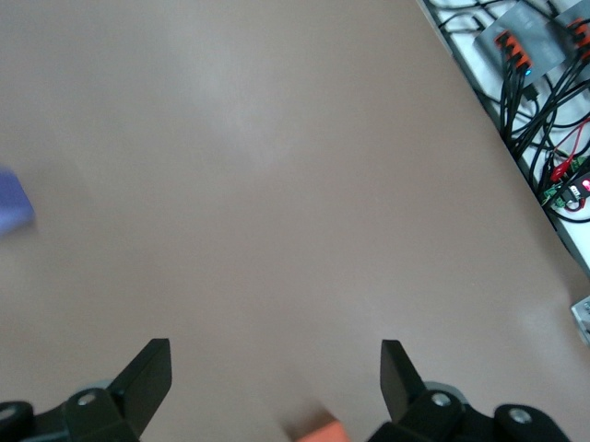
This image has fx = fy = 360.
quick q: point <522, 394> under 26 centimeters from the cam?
No.
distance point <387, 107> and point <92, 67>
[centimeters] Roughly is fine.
39 centimeters.
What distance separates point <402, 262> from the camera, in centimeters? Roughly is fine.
48 centimeters.
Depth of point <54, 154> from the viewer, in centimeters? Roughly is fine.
47 centimeters.
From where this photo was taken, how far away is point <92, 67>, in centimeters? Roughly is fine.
47 centimeters.
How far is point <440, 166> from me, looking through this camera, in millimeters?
481 millimeters.
